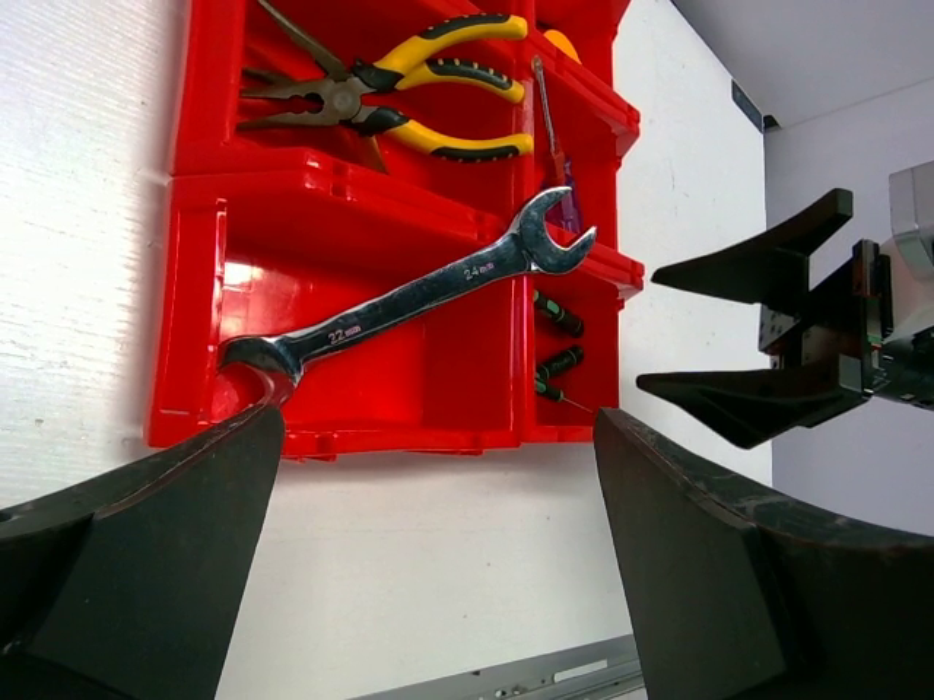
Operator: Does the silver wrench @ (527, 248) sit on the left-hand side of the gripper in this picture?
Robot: no
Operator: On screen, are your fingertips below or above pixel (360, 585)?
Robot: above
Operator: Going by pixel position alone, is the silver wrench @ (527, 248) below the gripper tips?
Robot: no
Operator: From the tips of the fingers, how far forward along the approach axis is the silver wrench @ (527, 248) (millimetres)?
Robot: about 163 millimetres
